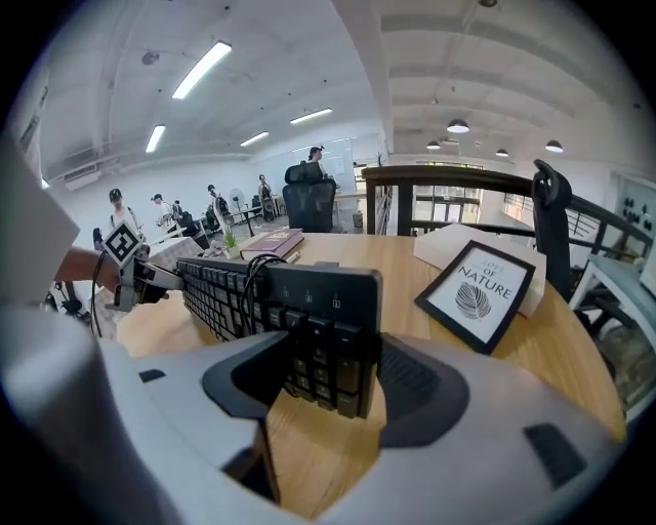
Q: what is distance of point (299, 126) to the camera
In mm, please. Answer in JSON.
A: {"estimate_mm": 4196}
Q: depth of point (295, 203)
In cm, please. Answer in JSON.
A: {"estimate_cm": 138.0}
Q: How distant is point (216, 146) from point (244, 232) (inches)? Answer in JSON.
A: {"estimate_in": 137.6}
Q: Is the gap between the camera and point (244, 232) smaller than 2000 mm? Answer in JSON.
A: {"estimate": false}
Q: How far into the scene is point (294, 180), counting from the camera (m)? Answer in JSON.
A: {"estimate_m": 1.288}
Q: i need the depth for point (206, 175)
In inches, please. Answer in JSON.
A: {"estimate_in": 161.3}
